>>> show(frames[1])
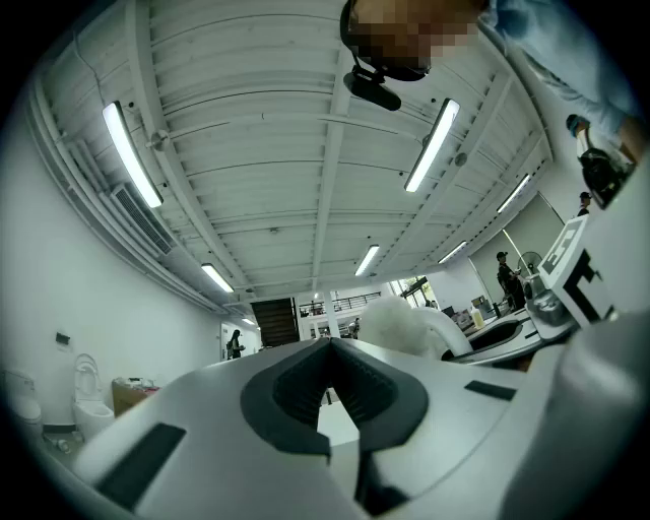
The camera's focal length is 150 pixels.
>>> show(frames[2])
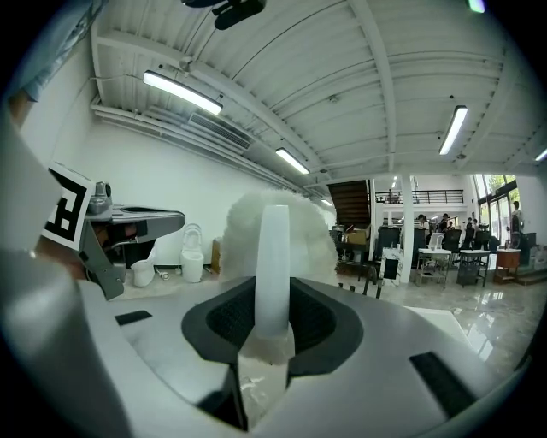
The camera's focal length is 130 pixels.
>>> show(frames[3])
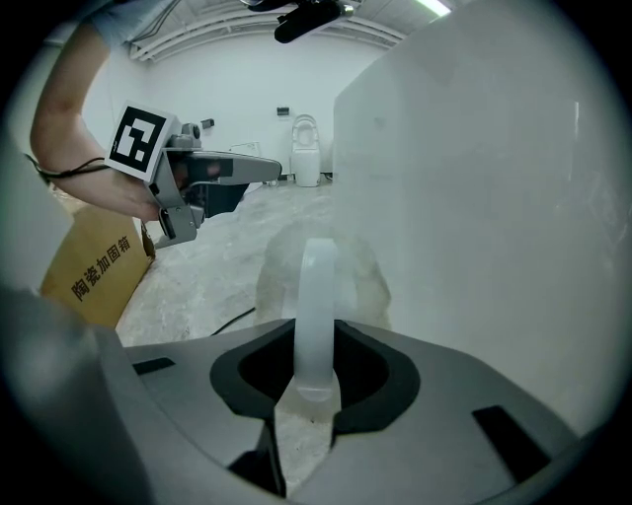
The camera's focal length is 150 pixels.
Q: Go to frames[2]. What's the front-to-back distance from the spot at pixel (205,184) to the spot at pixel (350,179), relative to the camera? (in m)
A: 0.72 m
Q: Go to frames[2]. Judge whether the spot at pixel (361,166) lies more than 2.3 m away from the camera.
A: yes
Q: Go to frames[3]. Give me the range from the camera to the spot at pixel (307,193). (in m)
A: 1.72 m
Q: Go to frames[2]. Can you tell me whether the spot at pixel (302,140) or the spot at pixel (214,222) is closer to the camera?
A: the spot at pixel (302,140)
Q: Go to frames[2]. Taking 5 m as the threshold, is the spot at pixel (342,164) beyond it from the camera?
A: no
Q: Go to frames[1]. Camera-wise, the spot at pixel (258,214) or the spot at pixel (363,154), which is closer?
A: the spot at pixel (363,154)
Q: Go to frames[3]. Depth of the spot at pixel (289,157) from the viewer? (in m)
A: 2.19 m
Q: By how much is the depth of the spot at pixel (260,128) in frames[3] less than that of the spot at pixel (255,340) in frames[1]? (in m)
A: 3.75 m
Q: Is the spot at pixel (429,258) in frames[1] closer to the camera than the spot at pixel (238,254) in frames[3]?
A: no
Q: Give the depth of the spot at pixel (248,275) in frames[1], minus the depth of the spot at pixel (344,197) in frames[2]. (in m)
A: -0.83 m
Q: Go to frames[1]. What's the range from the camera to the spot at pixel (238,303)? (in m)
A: 3.96 m
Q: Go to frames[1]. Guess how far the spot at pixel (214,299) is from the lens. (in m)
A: 4.06 m
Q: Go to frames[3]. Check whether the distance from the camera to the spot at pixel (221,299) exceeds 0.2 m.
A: yes
